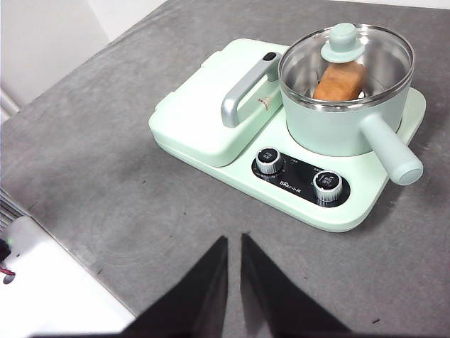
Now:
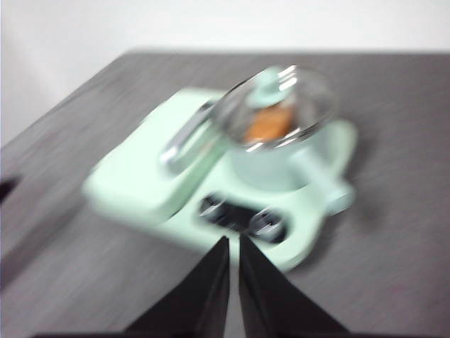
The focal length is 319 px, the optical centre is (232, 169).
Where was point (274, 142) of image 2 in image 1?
[341, 104]
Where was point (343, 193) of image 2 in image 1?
[414, 165]
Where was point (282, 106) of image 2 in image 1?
[354, 65]
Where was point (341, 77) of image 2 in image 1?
[416, 36]
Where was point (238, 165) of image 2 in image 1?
[300, 123]
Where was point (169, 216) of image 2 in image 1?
[223, 167]
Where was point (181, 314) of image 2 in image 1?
on the gripper
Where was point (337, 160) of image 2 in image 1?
[405, 129]
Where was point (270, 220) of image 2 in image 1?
[326, 183]
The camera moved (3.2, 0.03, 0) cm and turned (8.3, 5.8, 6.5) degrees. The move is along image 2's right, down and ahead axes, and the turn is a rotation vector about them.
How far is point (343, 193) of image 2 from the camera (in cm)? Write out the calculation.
In image 1: (414, 165)
Lens distortion: small
With the camera's turn undone = (414, 165) rotated by (-8.3, -5.8, -6.5) degrees = (375, 192)
Disparity in x = 375 − 343 = 32 px
Pixels from centre = 375 − 232 = 143 px
Depth = (focal length × move right − pixels from centre × move ahead) / disparity = (319 × 3.2 − 143 × 0) / 32 = (1020.8 − 0) / 32 = 1020.8 / 32 = 31.9 cm
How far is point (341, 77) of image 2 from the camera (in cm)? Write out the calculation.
In image 1: (416, 36)
Lens distortion: small
With the camera's turn undone = (416, 36) rotated by (-8.3, -5.8, -6.5) degrees = (356, 76)
Disparity in x = 356 − 341 = 15 px
Pixels from centre = 356 − 232 = 124 px
Depth = (focal length × move right − pixels from centre × move ahead) / disparity = (319 × 3.2 − 124 × 0) / 15 = (1020.8 − 0) / 15 = 1020.8 / 15 = 68.1 cm
